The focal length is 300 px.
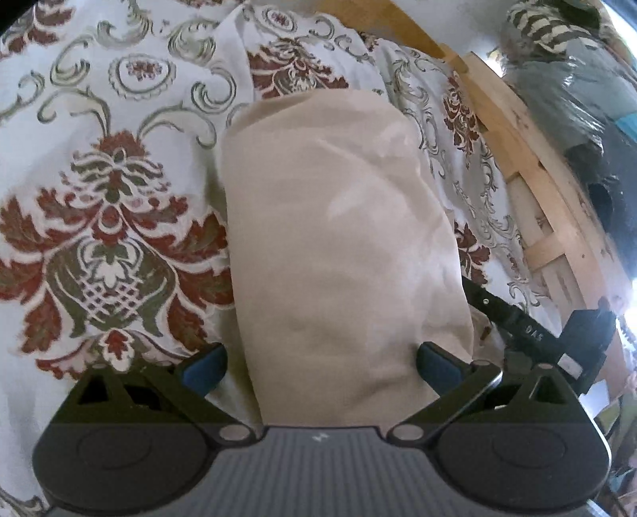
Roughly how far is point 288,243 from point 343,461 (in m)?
0.109

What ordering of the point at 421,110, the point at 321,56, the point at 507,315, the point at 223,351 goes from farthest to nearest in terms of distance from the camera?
the point at 421,110 → the point at 321,56 → the point at 507,315 → the point at 223,351

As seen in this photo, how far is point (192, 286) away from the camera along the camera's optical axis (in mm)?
161

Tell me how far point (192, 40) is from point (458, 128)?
45.8cm

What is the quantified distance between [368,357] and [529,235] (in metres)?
0.558

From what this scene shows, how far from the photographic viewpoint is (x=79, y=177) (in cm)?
13.8

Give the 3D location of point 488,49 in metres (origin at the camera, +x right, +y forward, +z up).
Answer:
(0.476, 0.569, 0.655)

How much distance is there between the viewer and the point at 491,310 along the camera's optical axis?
24.2 centimetres

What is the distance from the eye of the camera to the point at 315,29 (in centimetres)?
37.5

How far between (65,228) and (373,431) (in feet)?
0.594

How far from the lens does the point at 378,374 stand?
0.131 m

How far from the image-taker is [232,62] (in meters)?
0.248

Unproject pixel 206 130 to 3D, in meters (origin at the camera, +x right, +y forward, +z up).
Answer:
(-0.098, 0.218, 0.125)

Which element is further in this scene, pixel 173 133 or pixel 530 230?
pixel 530 230

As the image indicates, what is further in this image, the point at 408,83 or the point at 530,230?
the point at 530,230

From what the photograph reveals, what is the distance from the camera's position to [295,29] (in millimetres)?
356

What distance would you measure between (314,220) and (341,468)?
0.116m

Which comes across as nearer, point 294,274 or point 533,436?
point 533,436

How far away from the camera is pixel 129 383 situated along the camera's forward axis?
0.077 metres

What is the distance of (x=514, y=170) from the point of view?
502mm

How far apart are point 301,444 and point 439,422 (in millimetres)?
34

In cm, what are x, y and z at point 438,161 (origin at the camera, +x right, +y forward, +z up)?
(17.7, 41.0, 17.9)

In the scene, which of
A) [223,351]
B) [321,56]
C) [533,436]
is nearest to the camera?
[533,436]
